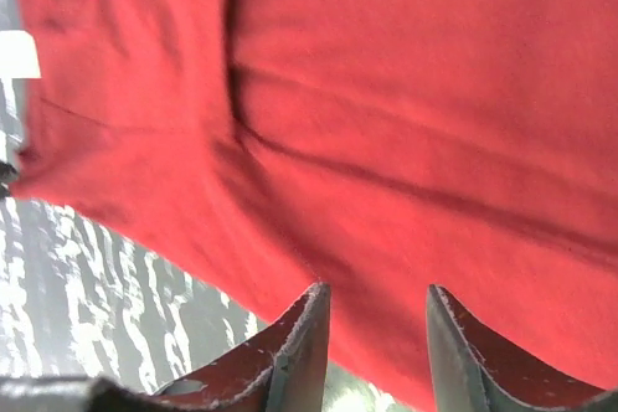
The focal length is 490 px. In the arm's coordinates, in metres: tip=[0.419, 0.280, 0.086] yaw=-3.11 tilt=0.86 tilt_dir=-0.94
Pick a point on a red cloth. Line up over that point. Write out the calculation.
Red cloth: at (519, 118)
Spot straight below the gripper: (471, 249)
Error right in the image ≈ 0.019 m
Error up in the image ≈ 0.054 m
Image right, in the arm's axes = (cos(yaw), sin(yaw)) = (cos(-3.11), sin(-3.11)) = (-1.000, -0.032)
Image up, in the arm's axes = (-sin(yaw), cos(yaw)) = (0.032, -1.000)
Move = error right * image right + error up * image up = 0.019 * (-1.000, -0.032) + 0.054 * (0.032, -1.000) = (-0.017, -0.055) m
Target = tip + move = (0.419, 0.280) + (-0.017, -0.055) = (0.402, 0.225) m
Length of the move = sqrt((-0.017)^2 + (-0.055)^2) = 0.058 m
Lined up before the move (within 0.02 m)? 0.058 >= 0.02, so no
